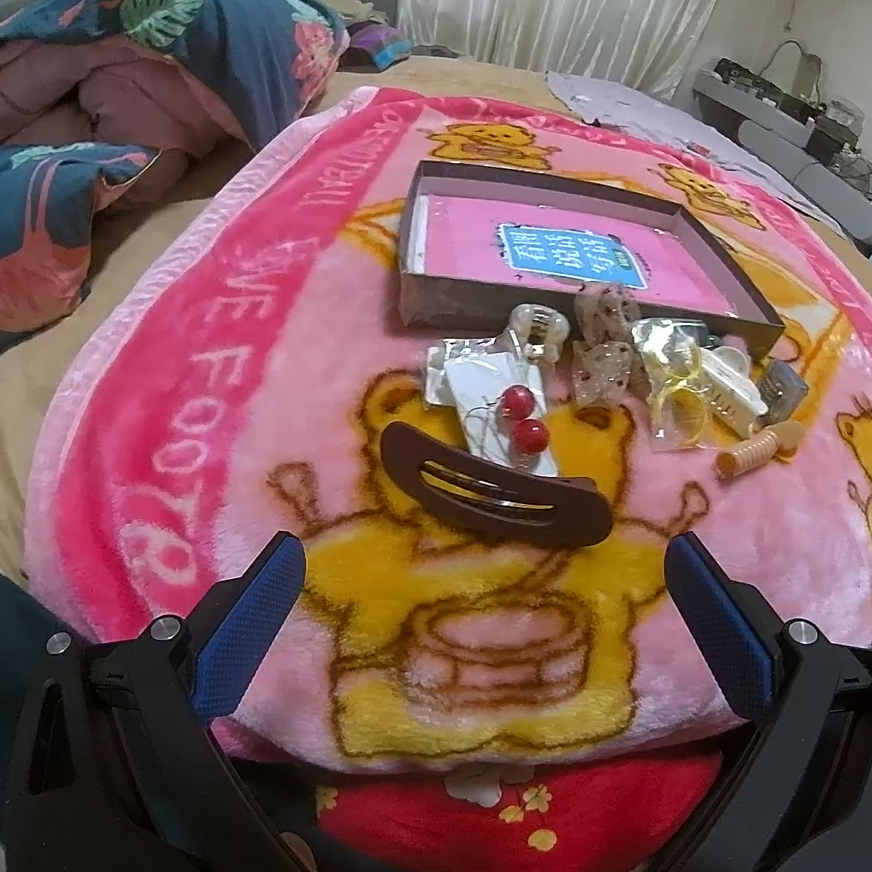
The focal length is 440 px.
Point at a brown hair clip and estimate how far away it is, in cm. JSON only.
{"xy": [480, 496], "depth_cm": 18.7}
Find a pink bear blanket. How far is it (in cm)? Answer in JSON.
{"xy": [226, 412], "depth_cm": 21.2}
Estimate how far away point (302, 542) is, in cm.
17.7
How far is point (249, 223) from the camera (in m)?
0.342
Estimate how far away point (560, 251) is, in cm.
35.7
